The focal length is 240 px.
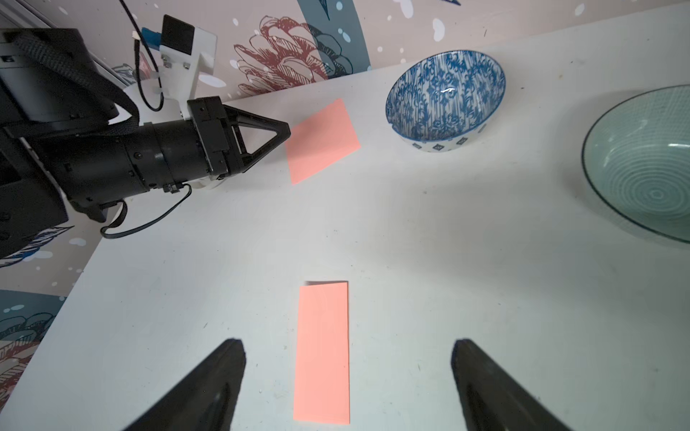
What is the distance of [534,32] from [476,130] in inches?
8.99

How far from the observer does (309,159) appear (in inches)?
15.02

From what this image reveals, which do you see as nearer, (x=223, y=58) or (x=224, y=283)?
(x=224, y=283)

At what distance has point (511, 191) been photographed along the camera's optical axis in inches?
9.69

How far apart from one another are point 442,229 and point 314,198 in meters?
0.175

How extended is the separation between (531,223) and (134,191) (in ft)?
1.213

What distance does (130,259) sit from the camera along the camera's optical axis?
0.467 m

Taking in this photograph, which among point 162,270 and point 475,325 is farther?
point 162,270

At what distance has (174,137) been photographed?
22.7cm

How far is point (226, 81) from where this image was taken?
0.541m

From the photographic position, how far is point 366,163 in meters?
0.334

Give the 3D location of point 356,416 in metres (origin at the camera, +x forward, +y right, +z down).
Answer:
(0.221, 0.009, 0.173)

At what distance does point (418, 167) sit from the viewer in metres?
0.299

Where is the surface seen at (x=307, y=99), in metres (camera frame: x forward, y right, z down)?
(0.447, -0.071, -0.196)

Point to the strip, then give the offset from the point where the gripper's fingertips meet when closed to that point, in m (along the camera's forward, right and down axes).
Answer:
(322, 350), offset (0.160, -0.025, 0.085)

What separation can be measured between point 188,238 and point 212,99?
0.284 metres

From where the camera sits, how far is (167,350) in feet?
1.116

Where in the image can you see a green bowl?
(642,164)

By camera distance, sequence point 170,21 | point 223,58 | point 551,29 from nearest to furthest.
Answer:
point 170,21 → point 551,29 → point 223,58
